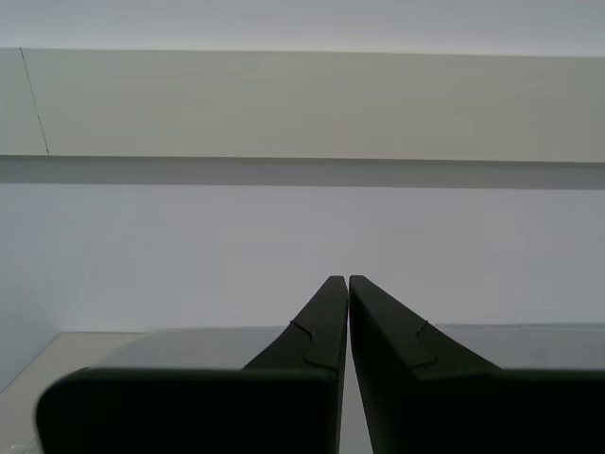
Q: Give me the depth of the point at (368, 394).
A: 3.2 inches.
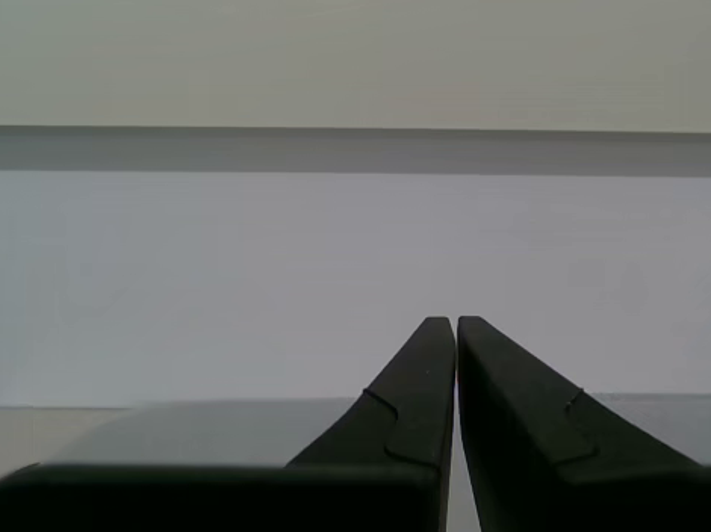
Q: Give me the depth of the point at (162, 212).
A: 21.2 inches.
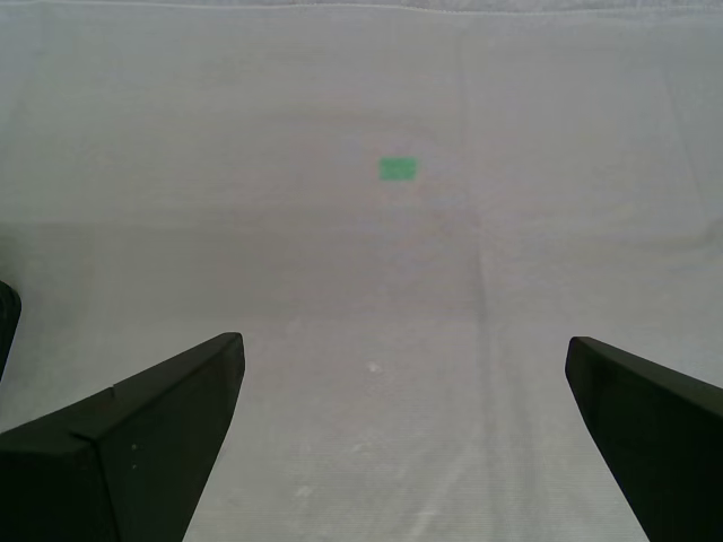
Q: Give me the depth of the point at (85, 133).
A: 13.5 inches.
